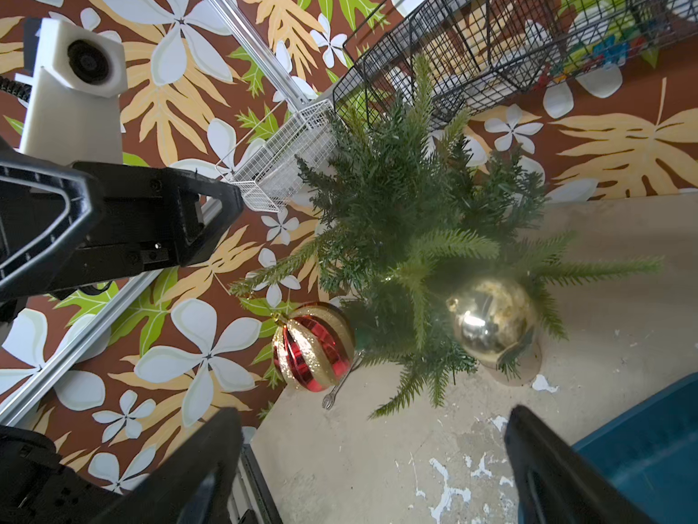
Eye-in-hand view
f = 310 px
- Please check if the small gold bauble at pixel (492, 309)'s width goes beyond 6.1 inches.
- no
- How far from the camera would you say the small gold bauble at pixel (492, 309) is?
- roughly 25.7 centimeters
